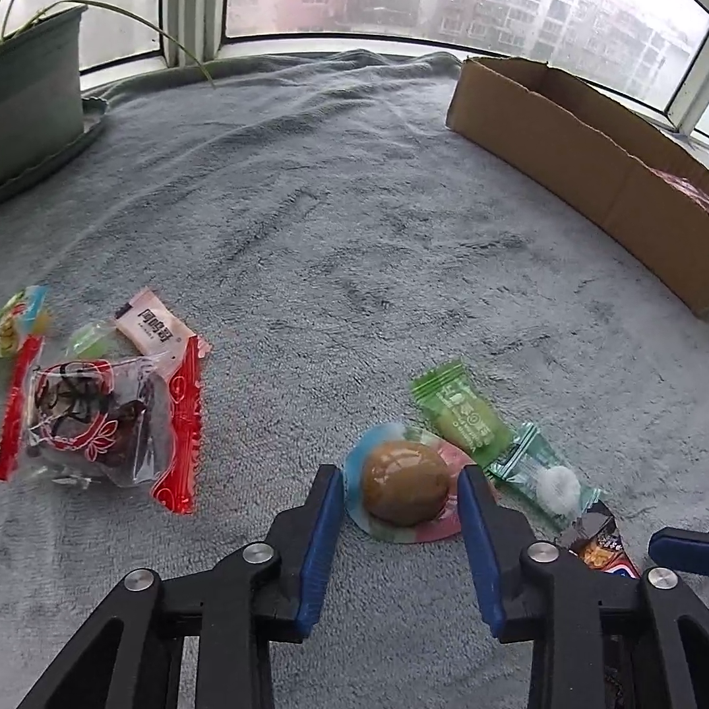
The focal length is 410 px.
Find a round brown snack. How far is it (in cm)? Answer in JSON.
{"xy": [402, 476], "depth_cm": 11.5}
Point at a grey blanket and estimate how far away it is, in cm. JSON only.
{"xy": [303, 206], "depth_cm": 19.3}
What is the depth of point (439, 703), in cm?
9.2
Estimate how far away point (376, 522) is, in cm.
12.0
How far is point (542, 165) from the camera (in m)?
0.24
